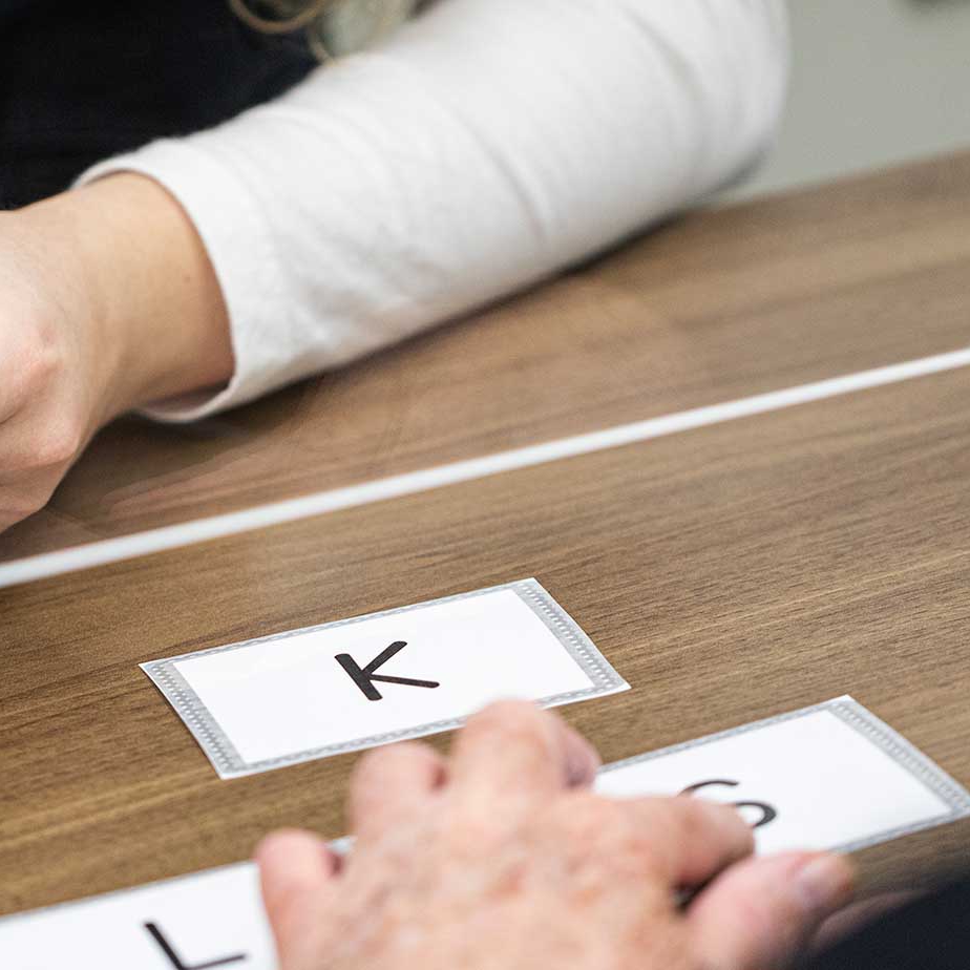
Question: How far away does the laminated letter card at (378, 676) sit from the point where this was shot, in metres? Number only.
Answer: 0.748

